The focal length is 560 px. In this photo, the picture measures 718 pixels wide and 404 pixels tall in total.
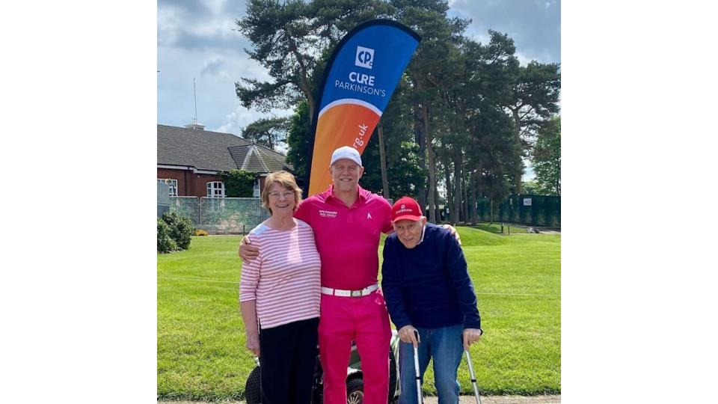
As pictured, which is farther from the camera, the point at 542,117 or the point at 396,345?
the point at 542,117

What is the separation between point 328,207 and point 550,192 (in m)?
43.5

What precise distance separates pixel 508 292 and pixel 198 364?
249 inches

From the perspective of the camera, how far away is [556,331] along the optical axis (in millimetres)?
7199

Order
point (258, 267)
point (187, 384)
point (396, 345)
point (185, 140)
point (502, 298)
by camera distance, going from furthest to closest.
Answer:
point (185, 140) > point (502, 298) > point (187, 384) > point (396, 345) > point (258, 267)

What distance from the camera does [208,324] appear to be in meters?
7.37

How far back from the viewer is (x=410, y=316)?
3236mm

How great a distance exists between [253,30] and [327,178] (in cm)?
2161

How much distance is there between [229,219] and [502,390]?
2053 cm

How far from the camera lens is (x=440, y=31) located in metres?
26.4

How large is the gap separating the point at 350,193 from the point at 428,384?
2.50m

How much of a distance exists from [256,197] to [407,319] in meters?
25.6

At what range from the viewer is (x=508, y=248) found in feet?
63.2

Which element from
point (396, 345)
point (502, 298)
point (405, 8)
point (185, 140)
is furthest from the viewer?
point (185, 140)

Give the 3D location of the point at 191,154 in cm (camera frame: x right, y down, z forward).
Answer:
(-884, -251, 2953)

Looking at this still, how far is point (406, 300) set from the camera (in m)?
3.22

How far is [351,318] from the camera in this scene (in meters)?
3.15

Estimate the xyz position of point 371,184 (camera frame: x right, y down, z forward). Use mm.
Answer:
(642, -915, 29047)

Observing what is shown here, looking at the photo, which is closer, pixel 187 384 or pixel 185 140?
pixel 187 384

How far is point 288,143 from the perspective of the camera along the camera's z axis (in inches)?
1169

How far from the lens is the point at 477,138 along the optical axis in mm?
29891

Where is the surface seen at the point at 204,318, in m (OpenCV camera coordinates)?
(-2.13, 1.60, 7.70)

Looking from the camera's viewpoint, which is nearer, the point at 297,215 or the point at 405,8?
the point at 297,215
